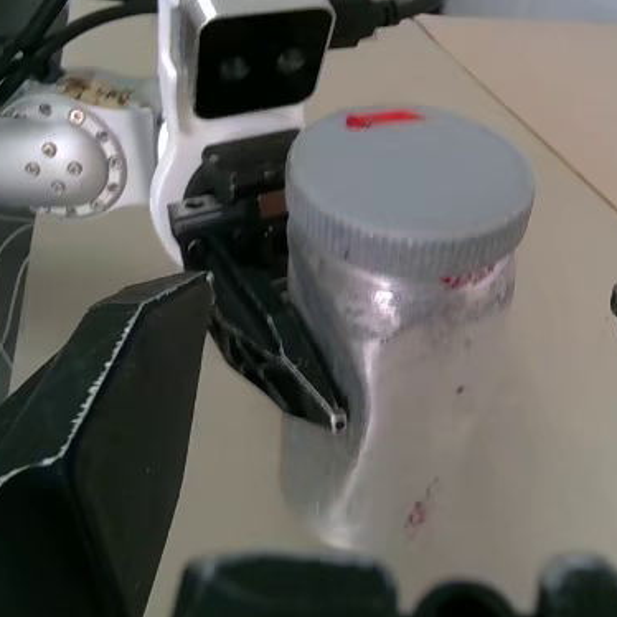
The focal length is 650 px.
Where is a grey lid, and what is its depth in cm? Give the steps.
Pixel: (400, 188)
Opposite edges: (286, 192), (533, 192)
Size in pixels = 533 - 286 = 247 px
Real size ≈ 4.9 cm
Depth = focal length · real size / size in pixels = 650 · 4.9 / 247 = 12.9 cm
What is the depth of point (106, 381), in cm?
6.5
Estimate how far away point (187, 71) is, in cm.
18.5
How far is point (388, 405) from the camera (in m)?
0.14
